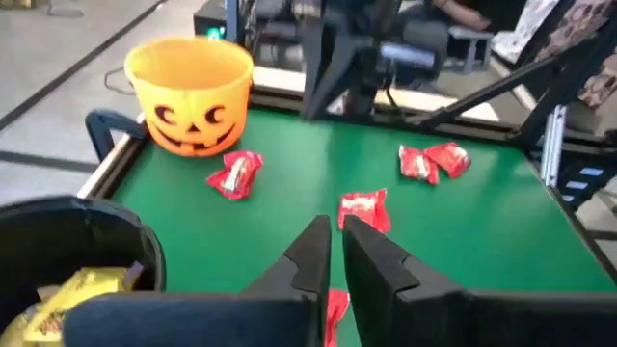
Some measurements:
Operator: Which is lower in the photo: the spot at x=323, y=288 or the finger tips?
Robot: In the photo, the spot at x=323, y=288 appears lower than the finger tips.
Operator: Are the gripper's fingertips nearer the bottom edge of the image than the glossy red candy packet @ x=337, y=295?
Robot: No.
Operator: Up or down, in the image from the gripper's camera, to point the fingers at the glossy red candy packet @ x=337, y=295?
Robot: Aiming the end effector at the glossy red candy packet @ x=337, y=295 requires, in the camera image, a move down.
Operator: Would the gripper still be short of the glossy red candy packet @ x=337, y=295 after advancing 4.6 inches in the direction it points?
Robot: yes
